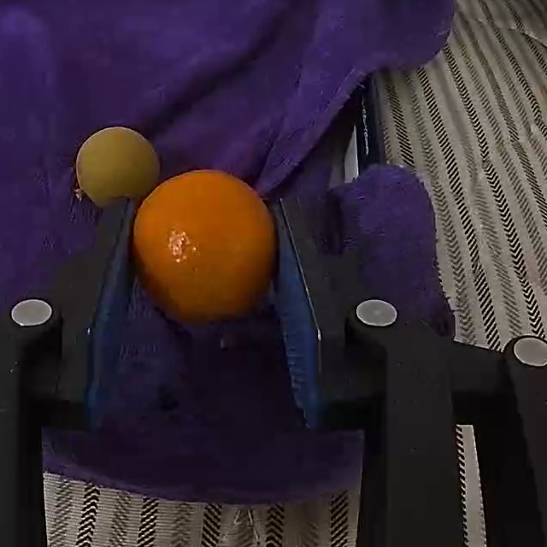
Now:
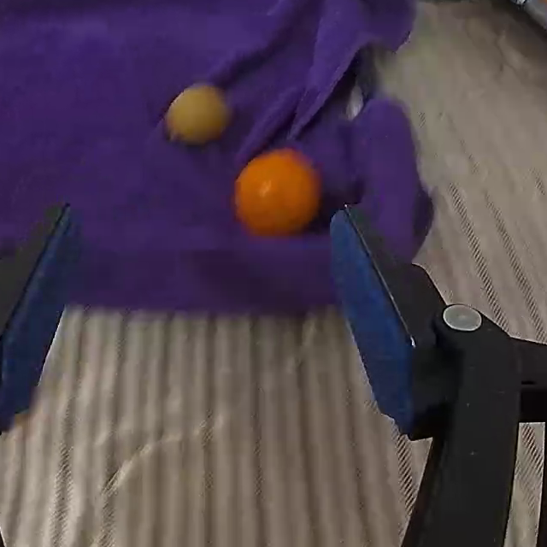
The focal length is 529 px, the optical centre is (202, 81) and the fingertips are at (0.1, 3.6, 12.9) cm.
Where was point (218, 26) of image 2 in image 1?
[182, 23]
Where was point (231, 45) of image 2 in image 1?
[195, 49]
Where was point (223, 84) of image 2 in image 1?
[173, 109]
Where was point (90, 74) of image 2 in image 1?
[11, 88]
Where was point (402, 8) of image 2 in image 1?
[433, 4]
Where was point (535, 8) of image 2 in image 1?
out of view
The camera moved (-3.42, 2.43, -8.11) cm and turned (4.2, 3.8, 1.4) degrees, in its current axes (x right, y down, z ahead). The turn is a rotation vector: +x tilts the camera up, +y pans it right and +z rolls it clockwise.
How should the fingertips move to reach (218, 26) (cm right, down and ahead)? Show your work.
Match in image 1: (182, 23)
Lens distortion: small
Without the rotation = (182, 23) rotated by (-4.2, -3.8, -1.4) degrees = (146, 63)
Disparity in x = 146 - 218 = -72 px
Pixels from centre = 146 - 202 = -56 px
Depth = (focal length * move right - pixels from centre * move ahead) / disparity = (529 * (-3.42) - (-56) * (-8.11)) / (-72) = (-1809.18 - 454.16) / (-72) = -2263.34 / (-72) = 31.4 cm
Right of the camera = (x - centre x) * depth / focal length = (218 - 202) * 31.4 / 529 = 0.9 cm
Down from the camera = (y - centre y) * depth / focal length = (26 - 81) * 31.4 / 529 = -3.3 cm
From the fingertips = (right, down, depth) - fingertips = (0.9, -3.3, 31.4) - (0.1, 3.6, 12.9) = (0.8, -6.9, 18.5) cm
Between the fingers? no
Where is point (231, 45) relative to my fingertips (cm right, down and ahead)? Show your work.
Match in image 1: (195, 49)
Lens distortion: small
Without the rotation = (195, 49) rotated by (-4.2, -3.8, -1.4) degrees = (160, 88)
Disparity in x = 160 - 231 = -71 px
Pixels from centre = 160 - 202 = -42 px
Depth = (focal length * move right - pixels from centre * move ahead) / disparity = (529 * (-3.42) - (-42) * (-8.11)) / (-71) = (-1809.18 - 340.62) / (-71) = -2149.8 / (-71) = 30.3 cm
Right of the camera = (x - centre x) * depth / focal length = (231 - 202) * 30.3 / 529 = 1.7 cm
Down from the camera = (y - centre y) * depth / focal length = (45 - 81) * 30.3 / 529 = -2.1 cm
From the fingertips = (right, down, depth) - fingertips = (1.7, -2.1, 30.3) - (0.1, 3.6, 12.9) = (1.6, -5.7, 17.4) cm
Between the fingers? no
